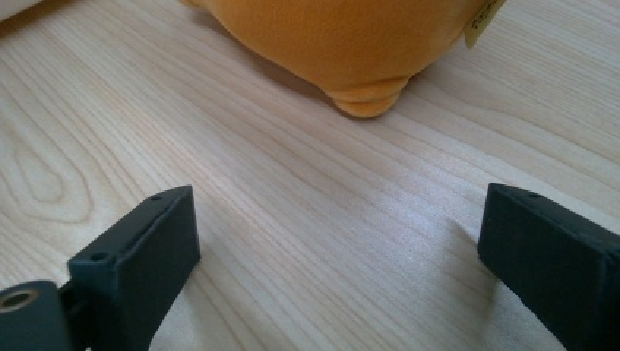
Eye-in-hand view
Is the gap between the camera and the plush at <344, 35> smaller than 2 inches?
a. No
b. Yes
a

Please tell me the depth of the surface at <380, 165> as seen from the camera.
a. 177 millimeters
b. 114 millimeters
b

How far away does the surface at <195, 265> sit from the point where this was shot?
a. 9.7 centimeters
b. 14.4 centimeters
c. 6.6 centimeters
a

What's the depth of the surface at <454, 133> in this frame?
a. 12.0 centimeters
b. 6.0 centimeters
a

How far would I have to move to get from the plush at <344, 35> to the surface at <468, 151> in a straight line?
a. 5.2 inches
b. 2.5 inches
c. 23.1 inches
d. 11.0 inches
b

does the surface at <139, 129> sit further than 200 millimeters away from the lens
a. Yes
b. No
b

